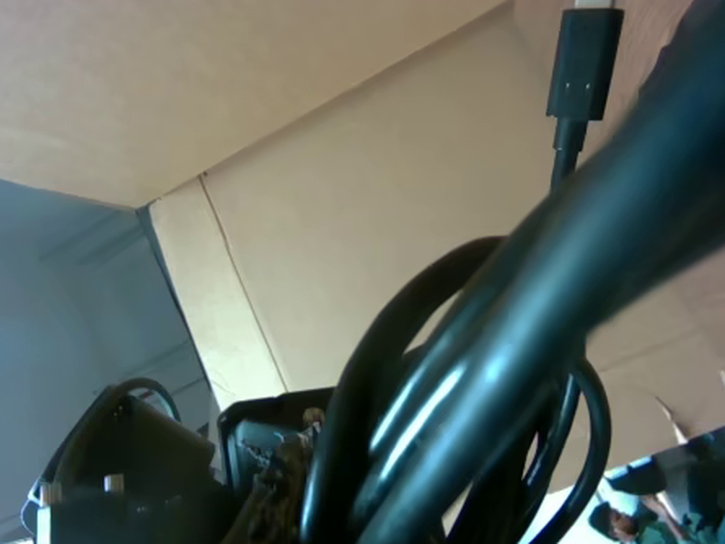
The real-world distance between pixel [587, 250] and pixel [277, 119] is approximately 0.87 m.
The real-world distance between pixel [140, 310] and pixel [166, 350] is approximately 0.29 m.
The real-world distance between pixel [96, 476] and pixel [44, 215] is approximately 2.87 m.
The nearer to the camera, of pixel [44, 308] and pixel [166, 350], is pixel [44, 308].
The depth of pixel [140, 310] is 3.15 m.
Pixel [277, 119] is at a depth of 0.88 m.
